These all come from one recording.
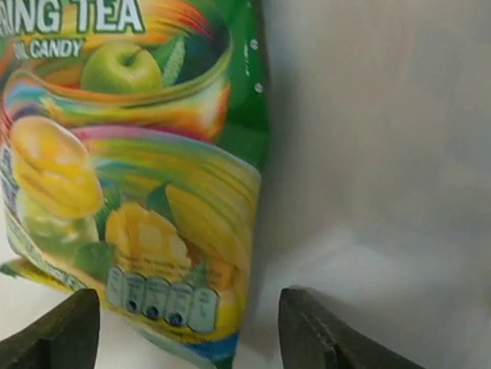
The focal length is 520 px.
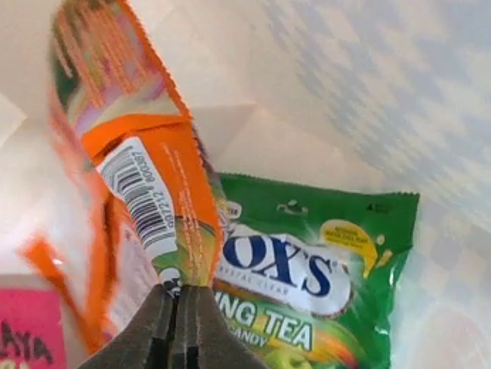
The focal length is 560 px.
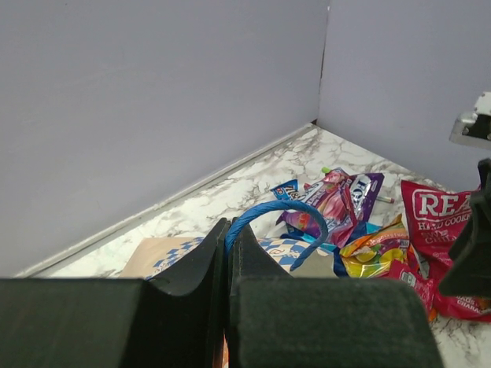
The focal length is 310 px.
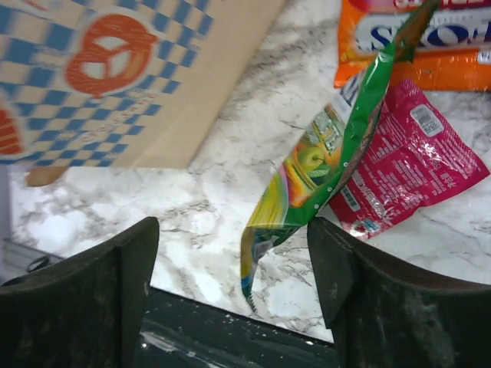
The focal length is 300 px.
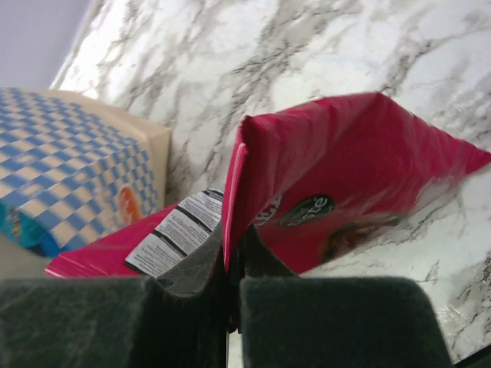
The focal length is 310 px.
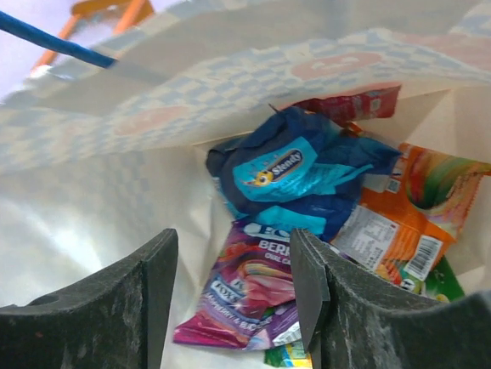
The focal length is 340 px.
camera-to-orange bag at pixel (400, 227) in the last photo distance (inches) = 11.4
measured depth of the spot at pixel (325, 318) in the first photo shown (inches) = 4.5
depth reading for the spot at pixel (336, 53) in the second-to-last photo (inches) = 12.2
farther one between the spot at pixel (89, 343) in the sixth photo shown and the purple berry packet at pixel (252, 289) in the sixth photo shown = purple berry packet at pixel (252, 289) in the sixth photo shown
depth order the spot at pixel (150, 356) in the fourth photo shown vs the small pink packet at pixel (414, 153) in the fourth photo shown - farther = spot at pixel (150, 356) in the fourth photo shown
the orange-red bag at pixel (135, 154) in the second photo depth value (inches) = 5.9
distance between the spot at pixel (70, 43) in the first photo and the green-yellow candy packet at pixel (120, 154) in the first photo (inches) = 1.3
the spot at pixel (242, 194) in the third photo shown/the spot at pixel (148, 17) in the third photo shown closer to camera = spot at pixel (148, 17) in the third photo shown
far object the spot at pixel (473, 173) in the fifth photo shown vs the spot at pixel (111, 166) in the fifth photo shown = spot at pixel (111, 166) in the fifth photo shown
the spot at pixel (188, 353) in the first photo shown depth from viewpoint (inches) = 5.8
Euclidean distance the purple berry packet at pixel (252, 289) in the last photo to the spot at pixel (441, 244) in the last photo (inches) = 6.3
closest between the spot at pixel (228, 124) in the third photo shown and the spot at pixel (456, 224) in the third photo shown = spot at pixel (456, 224) in the third photo shown
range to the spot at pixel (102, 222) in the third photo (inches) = 25.1
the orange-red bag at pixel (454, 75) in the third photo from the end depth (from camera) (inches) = 7.9
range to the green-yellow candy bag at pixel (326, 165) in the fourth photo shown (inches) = 5.8
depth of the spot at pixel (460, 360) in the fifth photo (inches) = 9.5
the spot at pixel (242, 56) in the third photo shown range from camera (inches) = 26.4
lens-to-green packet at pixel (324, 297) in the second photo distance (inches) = 10.7
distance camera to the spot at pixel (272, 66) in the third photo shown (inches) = 29.3
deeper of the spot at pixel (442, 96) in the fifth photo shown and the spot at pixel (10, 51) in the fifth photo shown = spot at pixel (10, 51) in the fifth photo shown
